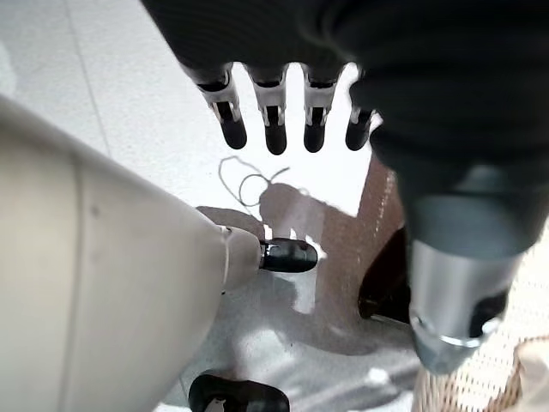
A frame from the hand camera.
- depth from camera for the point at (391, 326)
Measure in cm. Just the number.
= 55.3
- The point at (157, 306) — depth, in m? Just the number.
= 0.146
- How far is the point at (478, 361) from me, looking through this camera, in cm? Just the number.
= 24.3
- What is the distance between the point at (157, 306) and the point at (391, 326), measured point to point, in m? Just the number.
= 0.530
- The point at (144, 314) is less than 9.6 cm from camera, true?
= No.
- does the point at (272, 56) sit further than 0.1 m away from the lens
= No.
